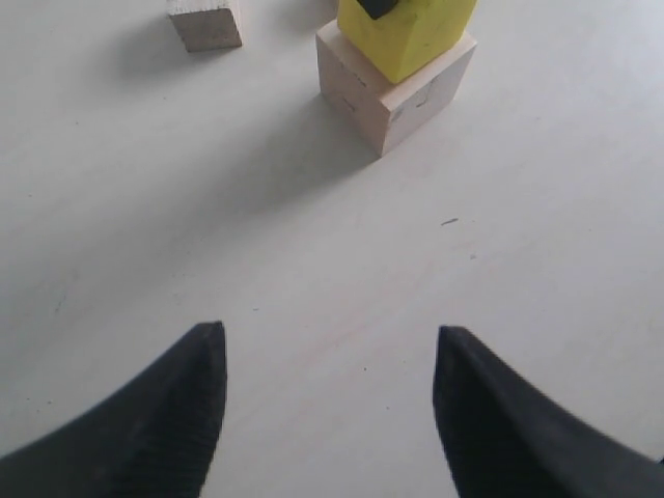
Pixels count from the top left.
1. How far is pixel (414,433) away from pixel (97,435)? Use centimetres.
32.6 centimetres
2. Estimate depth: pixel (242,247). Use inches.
15.8 inches
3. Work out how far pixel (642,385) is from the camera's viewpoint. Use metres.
0.366 metres
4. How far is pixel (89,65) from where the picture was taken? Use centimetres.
44.7 centimetres
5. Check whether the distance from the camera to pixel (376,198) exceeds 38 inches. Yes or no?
no
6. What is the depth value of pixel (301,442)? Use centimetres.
36.2 centimetres
